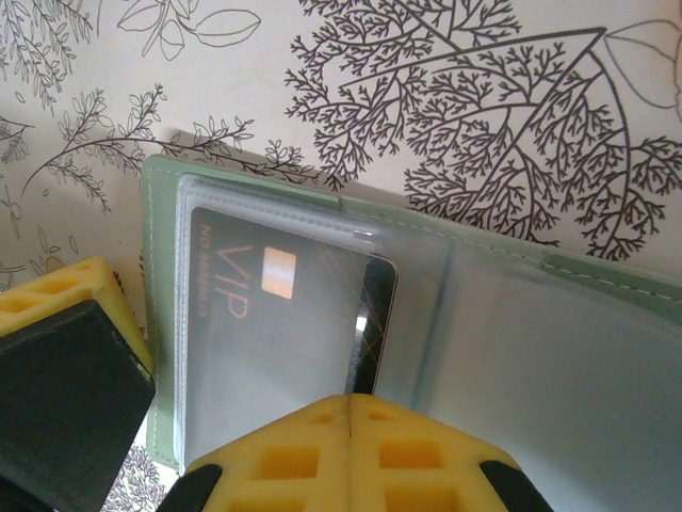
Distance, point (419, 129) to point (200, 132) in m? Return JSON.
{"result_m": 0.061}
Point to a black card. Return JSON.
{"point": [265, 320]}
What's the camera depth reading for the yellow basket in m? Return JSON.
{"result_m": null}
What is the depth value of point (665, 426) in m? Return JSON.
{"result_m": 0.073}
